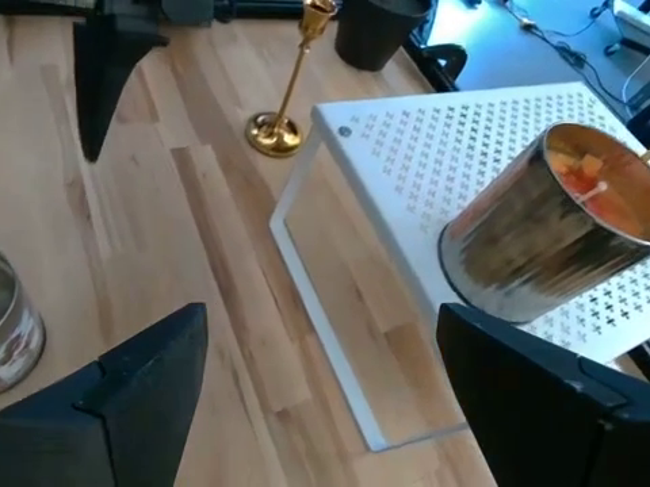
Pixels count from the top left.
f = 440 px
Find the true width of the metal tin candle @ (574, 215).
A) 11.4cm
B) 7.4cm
B
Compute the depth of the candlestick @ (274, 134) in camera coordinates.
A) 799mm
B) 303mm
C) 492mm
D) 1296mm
C
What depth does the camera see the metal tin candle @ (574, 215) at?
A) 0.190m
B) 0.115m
A
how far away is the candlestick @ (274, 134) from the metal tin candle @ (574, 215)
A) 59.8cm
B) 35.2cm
B
